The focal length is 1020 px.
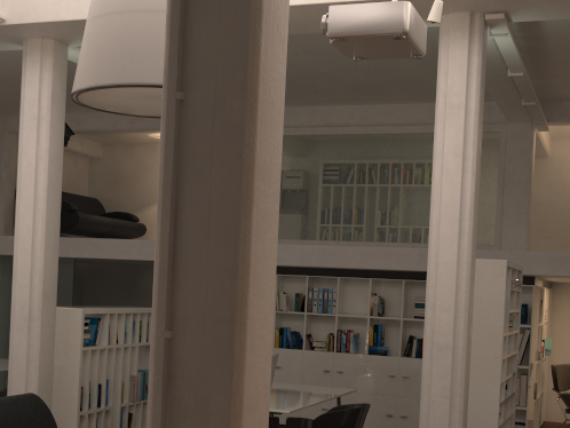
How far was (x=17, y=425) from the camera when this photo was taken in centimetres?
898

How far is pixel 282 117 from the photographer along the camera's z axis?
14.2ft

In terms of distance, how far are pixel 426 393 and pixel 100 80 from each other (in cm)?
469

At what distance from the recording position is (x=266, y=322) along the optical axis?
417 cm

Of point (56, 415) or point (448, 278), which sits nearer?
point (448, 278)

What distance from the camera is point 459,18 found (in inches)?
400

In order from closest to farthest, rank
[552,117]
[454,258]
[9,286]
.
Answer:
[454,258] → [552,117] → [9,286]

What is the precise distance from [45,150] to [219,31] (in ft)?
25.9

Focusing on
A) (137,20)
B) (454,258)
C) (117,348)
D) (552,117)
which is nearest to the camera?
(137,20)

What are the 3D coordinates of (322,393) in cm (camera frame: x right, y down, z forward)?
(48, 231, 1305)

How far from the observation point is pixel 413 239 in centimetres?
1677

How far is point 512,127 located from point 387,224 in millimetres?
2438

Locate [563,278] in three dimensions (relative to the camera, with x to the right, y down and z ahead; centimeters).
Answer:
(429, 102, 1626)

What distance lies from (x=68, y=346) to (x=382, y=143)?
23.1ft

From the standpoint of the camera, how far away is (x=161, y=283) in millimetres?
4039

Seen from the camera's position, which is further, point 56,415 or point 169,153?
point 56,415

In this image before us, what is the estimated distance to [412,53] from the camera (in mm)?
7509

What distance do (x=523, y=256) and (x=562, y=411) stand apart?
4.02m

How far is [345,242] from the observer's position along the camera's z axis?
17059 mm

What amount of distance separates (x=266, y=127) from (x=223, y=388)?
1.05m

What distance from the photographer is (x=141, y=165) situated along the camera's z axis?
74.0 ft

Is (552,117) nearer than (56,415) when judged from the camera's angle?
No

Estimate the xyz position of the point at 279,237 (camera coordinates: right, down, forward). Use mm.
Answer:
(-94, 405, 17464)
